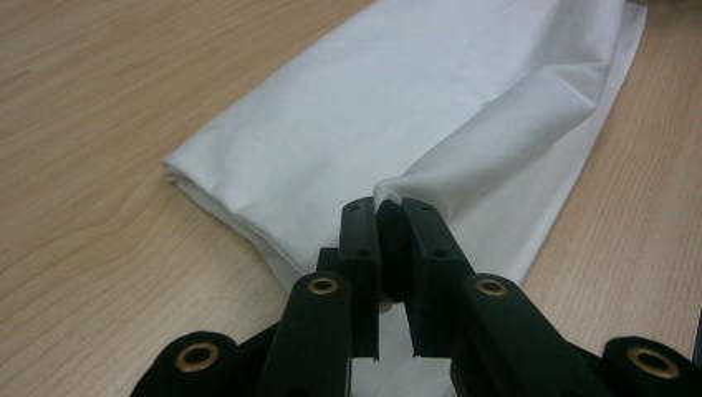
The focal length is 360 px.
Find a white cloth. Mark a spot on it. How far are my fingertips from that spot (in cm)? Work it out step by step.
Where the fingertips would meet: at (381, 222), depth ~ 11.4 cm
White cloth: at (447, 110), depth ~ 20.0 cm
Forward = object depth - fingertip depth = 20.0 - 11.4 = 8.6 cm
Right of the fingertips ~ 4.4 cm
Down from the fingertips ~ -5.7 cm
Total distance = sqrt(forward**2 + right**2 + down**2) = sqrt(8.6**2 + 4.4**2 + (-5.7)**2) = 11.2 cm
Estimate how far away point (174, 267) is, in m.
0.164
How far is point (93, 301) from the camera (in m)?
0.155
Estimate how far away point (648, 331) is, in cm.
14.6
